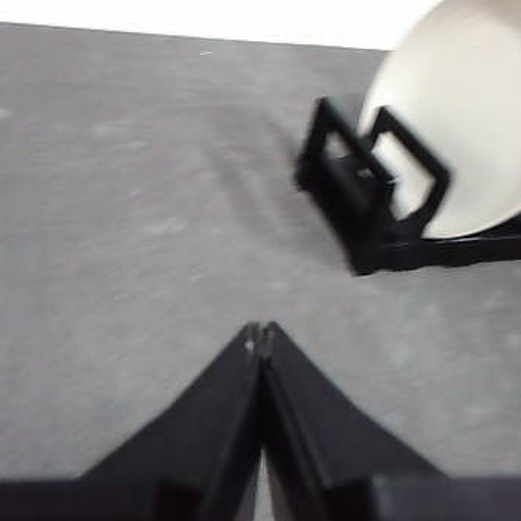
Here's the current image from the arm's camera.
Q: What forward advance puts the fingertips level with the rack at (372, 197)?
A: Something like 34.2 cm.
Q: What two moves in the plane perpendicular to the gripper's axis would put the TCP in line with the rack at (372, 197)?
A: Shift 7.8 cm to the right and 9.3 cm down.
